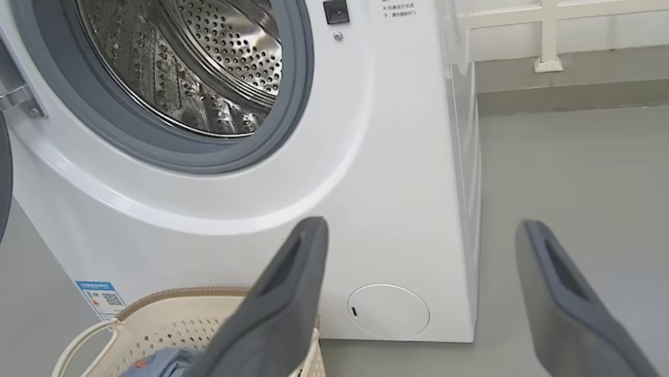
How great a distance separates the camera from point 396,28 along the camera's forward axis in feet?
1.316

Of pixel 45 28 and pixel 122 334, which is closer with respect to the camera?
pixel 45 28

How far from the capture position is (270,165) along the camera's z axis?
551 millimetres

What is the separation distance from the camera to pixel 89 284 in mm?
750

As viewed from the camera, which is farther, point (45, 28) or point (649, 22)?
point (649, 22)

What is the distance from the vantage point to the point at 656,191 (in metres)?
0.792

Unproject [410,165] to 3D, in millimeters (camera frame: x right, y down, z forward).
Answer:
(74, -23, 476)

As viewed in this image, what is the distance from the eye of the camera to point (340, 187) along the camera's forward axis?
0.517m

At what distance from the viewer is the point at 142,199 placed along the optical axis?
63.1cm

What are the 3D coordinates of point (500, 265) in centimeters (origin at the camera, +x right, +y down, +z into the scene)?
(25.4, 11.9, 73.5)

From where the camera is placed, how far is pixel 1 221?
57.2 centimetres

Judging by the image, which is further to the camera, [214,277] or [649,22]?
[649,22]

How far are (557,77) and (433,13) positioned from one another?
880mm

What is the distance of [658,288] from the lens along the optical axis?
624 millimetres

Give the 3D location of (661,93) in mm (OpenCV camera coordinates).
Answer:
(778, -224, 1047)

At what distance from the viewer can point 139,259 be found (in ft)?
2.227

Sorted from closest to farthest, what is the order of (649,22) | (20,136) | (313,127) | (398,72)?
(398,72) < (313,127) < (20,136) < (649,22)

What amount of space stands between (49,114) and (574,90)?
1.032m

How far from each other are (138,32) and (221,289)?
1.135ft

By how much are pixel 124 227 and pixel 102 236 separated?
48 mm

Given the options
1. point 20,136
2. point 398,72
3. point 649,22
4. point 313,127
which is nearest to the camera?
point 398,72

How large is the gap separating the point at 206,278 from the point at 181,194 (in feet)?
0.400

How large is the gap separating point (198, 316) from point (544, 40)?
38.13 inches
